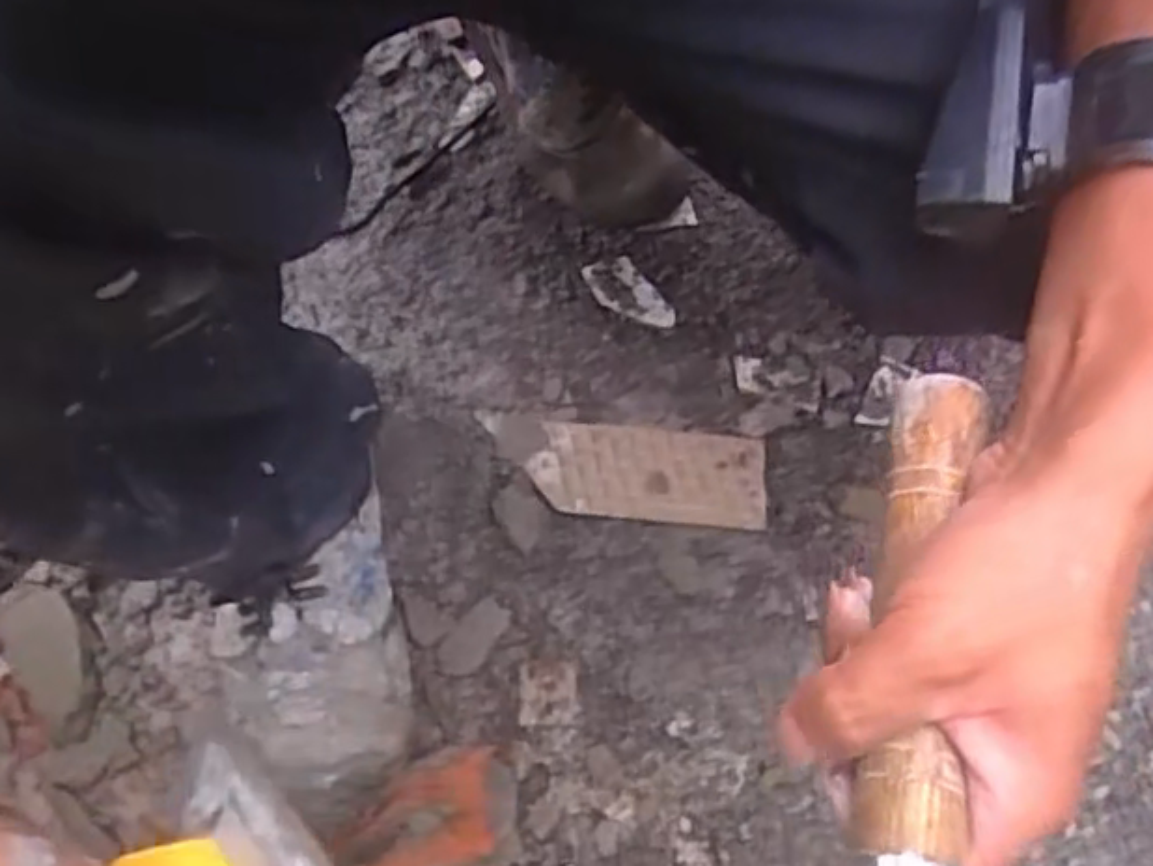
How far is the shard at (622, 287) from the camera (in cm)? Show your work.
Opposite edges: (597, 261), (659, 329)
True size: about 5.9 cm
Size in the image = sqrt((659 - 597)^2 + (329 - 261)^2) = 92 px
Focal length: about 1080 px
Distance from the camera = focal length * true size / size in the image = 1080 * 5.9 / 92 = 69.3 cm
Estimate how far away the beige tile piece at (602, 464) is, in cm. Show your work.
Opposite edges: (499, 455), (764, 480)
True size: about 16.2 cm
Size in the image = sqrt((764 - 499)^2 + (480 - 455)^2) = 266 px
Distance from the camera = focal length * true size / size in the image = 1080 * 16.2 / 266 = 65.8 cm
